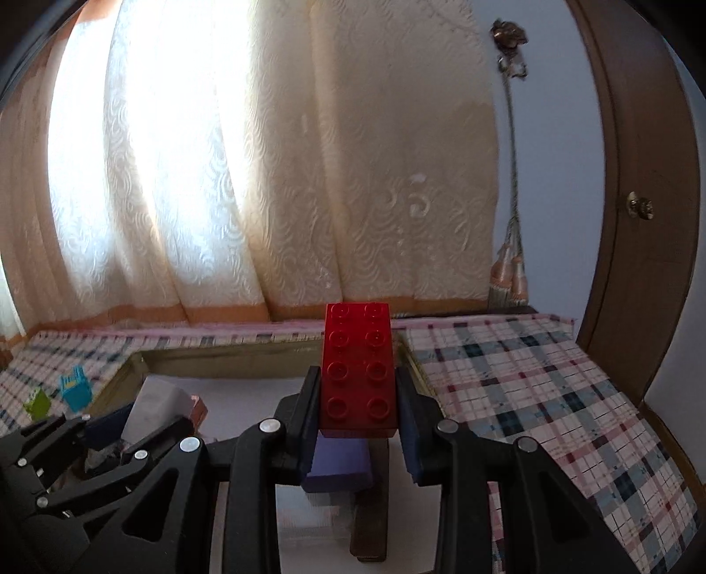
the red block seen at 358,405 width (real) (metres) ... 0.03
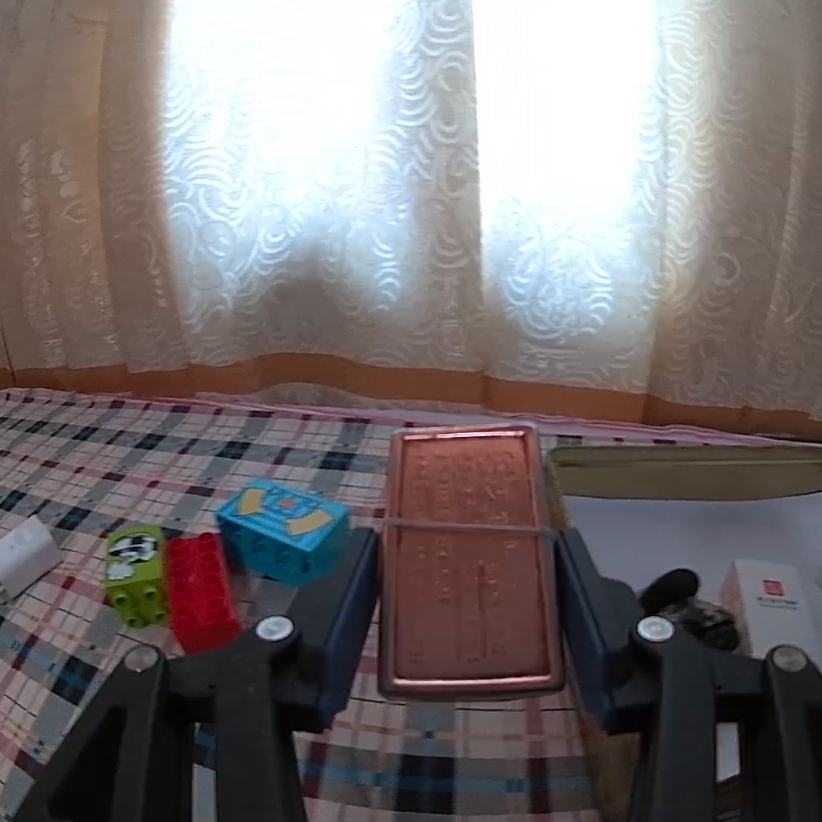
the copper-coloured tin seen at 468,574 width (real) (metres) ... 0.04
